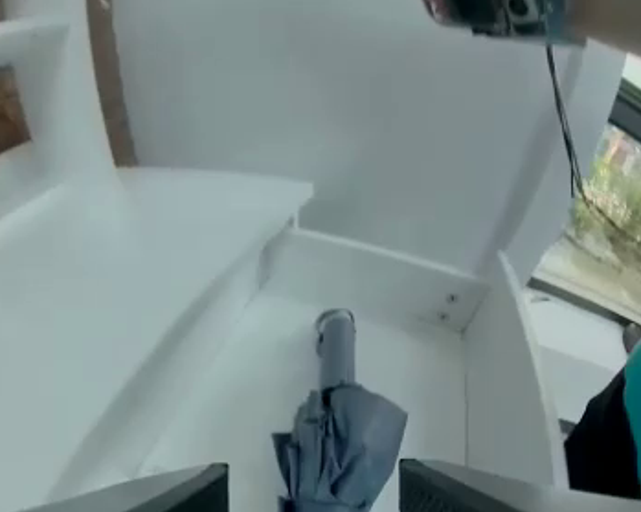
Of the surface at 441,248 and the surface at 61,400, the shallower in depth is the surface at 61,400.
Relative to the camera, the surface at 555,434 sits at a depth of 4.8 in.
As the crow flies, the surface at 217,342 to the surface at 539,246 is 26.4 in.
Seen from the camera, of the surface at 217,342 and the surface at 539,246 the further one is the surface at 539,246.
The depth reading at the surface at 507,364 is 8.2 in.
